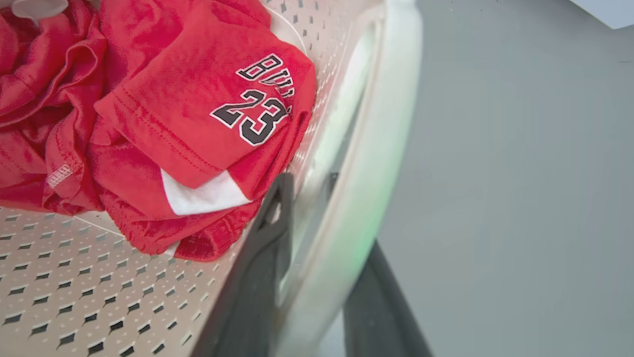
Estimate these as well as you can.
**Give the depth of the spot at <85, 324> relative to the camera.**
About 160 millimeters

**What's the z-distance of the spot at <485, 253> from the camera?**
About 416 millimeters

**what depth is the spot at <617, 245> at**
About 417 millimeters

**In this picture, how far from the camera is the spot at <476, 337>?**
About 421 millimeters

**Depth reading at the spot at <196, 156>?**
About 179 millimeters

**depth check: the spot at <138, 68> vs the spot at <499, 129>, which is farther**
The spot at <499, 129>

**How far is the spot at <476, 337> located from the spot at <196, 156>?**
About 418 millimeters

